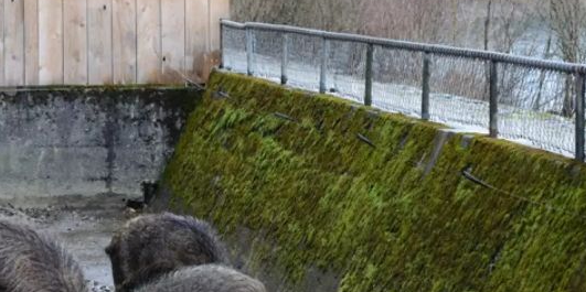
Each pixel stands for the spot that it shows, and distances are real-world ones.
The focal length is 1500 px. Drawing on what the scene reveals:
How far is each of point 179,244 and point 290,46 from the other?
4.51 meters

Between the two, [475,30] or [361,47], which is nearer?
[361,47]

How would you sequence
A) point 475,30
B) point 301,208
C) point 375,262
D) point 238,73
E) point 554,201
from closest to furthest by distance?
1. point 554,201
2. point 375,262
3. point 301,208
4. point 238,73
5. point 475,30

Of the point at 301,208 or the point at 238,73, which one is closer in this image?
the point at 301,208

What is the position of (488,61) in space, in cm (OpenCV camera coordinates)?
(139, -60, 1063)

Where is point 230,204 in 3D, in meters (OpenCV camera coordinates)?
(-0.64, 0.60, 15.39)

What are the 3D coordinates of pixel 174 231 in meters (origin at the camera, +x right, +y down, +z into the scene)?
(-0.95, 0.70, 12.14)

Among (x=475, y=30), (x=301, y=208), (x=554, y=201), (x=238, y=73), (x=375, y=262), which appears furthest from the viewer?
(x=475, y=30)

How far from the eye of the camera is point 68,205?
62.0 feet

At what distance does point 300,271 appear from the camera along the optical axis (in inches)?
508

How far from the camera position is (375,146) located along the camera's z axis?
12525 mm

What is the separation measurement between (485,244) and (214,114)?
27.7ft

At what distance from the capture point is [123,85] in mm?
19360

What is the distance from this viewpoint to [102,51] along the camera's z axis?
19.3 metres

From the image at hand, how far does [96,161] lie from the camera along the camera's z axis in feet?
62.6

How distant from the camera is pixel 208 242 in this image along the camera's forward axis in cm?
1210

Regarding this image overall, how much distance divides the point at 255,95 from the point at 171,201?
224 cm

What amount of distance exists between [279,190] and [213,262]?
2.39 metres

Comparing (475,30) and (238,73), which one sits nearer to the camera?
(238,73)

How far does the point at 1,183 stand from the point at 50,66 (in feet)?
5.29

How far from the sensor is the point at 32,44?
62.7 feet

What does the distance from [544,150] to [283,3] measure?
1677 cm

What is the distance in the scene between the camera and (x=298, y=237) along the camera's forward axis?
13.3 meters
